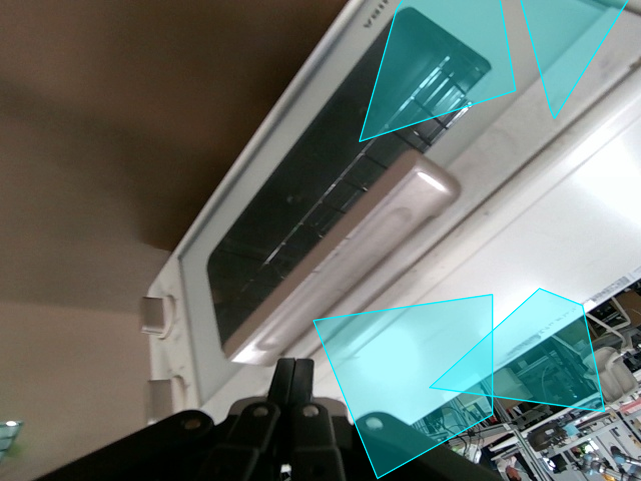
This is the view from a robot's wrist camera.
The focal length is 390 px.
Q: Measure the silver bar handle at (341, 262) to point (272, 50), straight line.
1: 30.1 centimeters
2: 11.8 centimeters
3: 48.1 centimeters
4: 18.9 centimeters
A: 4
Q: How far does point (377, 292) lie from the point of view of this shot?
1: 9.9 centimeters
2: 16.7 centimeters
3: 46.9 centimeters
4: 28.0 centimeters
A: 2
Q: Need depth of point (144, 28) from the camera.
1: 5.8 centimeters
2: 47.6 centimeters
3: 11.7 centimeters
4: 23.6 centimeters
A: 4
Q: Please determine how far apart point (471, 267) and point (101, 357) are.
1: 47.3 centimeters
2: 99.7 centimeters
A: 1
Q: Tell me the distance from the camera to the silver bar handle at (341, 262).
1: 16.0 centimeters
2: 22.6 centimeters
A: 1
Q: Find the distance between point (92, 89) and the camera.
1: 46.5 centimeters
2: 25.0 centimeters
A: 2
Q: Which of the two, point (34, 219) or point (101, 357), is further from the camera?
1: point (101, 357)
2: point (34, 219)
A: 1
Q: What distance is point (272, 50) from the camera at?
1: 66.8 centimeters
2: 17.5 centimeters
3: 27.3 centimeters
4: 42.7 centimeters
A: 3
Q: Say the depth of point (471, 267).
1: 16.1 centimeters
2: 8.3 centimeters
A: 1
